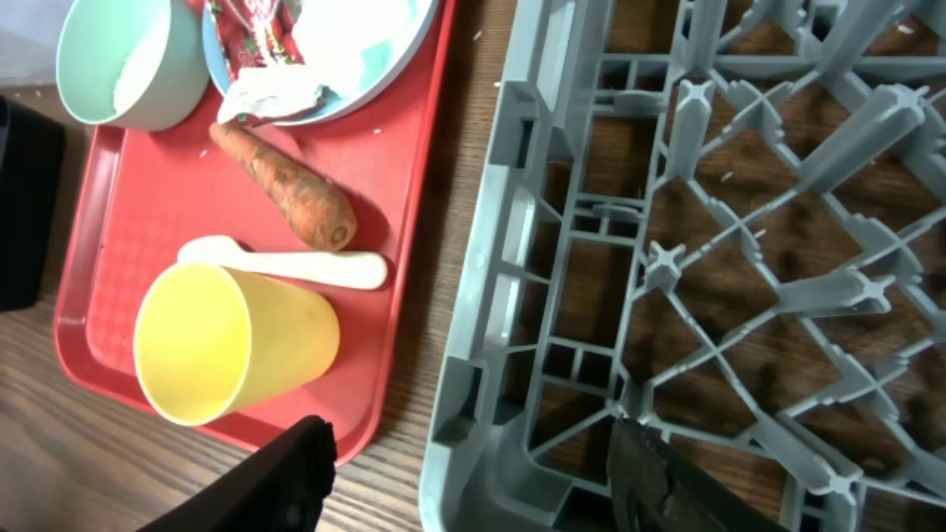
In the camera's view, which direction should the gripper travel to get farther from the carrot, left or right? right
Coming at the carrot from the side nearest the gripper: is that from the right or left in the image? right
Suppose another picture is butted against this photo's right edge. Is the yellow cup nearer that shared border than the opposite edge? no
Within the frame, could more equal-width items be lined up side by side to the right of the red serving tray at (169, 194) than to its left? yes
To move the yellow cup away from the middle of the image, do I slide it right or left? left
